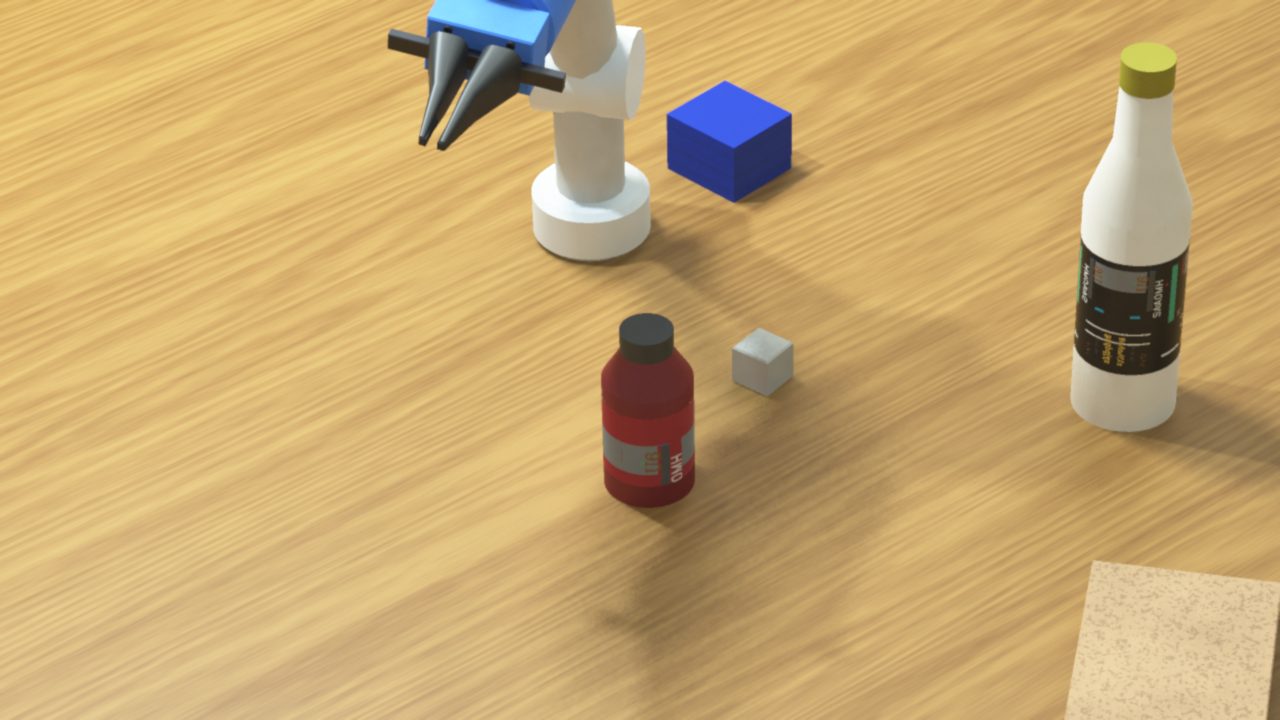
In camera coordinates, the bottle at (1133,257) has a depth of two hundred three centimetres.
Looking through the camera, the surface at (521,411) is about two hundred thirteen centimetres away.
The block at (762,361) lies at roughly two hundred twelve centimetres from the camera.
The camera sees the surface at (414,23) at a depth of two hundred forty-seven centimetres.
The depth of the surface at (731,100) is two hundred thirty-two centimetres.
